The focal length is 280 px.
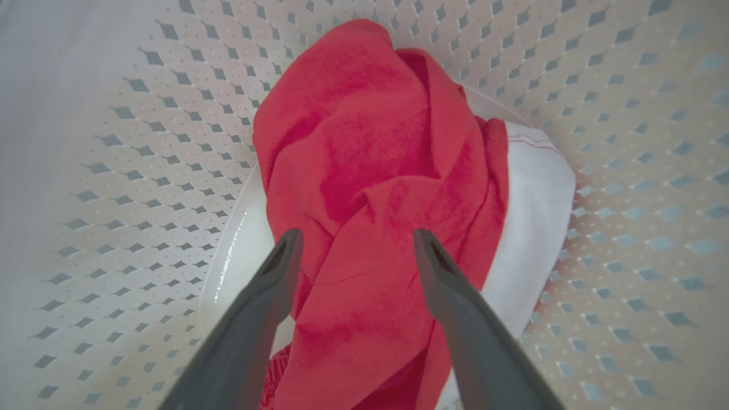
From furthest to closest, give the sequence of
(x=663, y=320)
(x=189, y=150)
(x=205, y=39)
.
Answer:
(x=189, y=150)
(x=205, y=39)
(x=663, y=320)

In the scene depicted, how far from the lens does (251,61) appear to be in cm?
15.0

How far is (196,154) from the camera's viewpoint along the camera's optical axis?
15.7cm

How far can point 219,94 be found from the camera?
0.149 m

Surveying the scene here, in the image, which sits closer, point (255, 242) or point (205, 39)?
point (205, 39)

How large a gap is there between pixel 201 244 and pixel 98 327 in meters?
0.071

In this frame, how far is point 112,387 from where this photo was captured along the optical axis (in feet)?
0.486

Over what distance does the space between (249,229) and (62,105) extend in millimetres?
150

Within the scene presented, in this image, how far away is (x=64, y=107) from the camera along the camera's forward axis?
0.096m

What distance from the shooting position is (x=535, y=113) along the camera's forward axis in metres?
0.144

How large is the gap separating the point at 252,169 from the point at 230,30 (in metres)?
0.097

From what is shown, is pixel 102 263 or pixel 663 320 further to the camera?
pixel 102 263

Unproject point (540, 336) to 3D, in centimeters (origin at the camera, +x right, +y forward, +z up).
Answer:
(9.3, 14.5, -7.3)

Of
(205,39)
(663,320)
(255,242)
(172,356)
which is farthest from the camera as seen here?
(255,242)

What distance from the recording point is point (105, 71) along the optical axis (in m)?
0.101

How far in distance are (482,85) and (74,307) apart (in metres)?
0.238

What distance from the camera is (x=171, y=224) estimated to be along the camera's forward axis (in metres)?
0.165

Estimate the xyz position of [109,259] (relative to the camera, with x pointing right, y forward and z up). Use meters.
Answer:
(-0.131, 0.138, -0.031)

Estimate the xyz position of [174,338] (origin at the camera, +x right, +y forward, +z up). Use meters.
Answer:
(-0.135, 0.193, -0.099)

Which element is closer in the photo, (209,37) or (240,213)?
(209,37)

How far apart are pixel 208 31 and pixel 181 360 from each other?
208 millimetres

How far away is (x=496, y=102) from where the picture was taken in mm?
155
